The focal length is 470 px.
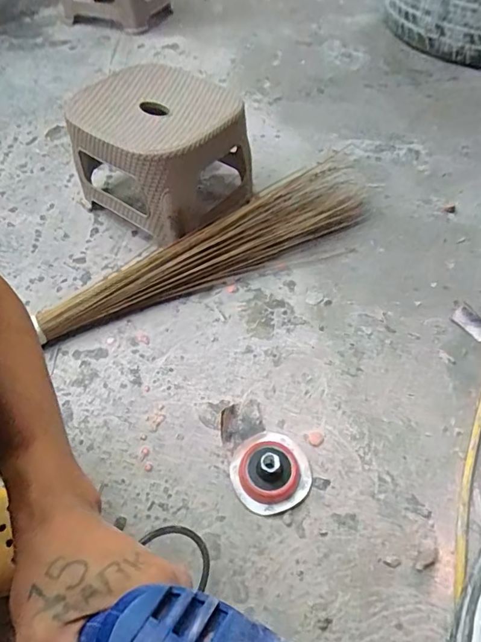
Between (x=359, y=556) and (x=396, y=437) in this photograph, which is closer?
(x=359, y=556)

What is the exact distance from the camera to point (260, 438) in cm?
57.8

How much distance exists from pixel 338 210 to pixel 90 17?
0.99m

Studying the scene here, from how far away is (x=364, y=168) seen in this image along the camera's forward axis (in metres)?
0.92

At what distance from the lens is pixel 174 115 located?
0.71 meters

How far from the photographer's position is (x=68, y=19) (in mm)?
1253

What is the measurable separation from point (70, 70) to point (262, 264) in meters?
0.82

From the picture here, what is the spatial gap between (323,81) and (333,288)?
64.3cm

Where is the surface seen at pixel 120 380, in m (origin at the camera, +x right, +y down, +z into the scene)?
(-0.162, 0.080, 0.634)

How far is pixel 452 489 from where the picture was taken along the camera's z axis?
1.776 feet

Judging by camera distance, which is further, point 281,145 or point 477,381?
point 281,145

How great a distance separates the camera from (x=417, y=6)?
1088mm

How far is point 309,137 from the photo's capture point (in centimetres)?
100.0

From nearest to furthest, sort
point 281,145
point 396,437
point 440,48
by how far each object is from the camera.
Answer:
point 396,437 < point 281,145 < point 440,48

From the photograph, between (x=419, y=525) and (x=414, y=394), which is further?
(x=414, y=394)

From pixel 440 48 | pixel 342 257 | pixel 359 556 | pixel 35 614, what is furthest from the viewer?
pixel 440 48

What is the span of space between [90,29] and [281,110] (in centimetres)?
61.7

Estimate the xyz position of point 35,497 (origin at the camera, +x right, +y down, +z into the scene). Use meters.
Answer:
(-0.118, 0.101, 0.270)

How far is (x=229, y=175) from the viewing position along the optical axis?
0.88m

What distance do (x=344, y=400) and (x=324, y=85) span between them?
818mm

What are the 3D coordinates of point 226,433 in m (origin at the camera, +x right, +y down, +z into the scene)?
(-0.017, 0.139, 0.578)

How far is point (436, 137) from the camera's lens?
0.98m

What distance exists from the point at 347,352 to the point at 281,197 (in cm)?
31.0
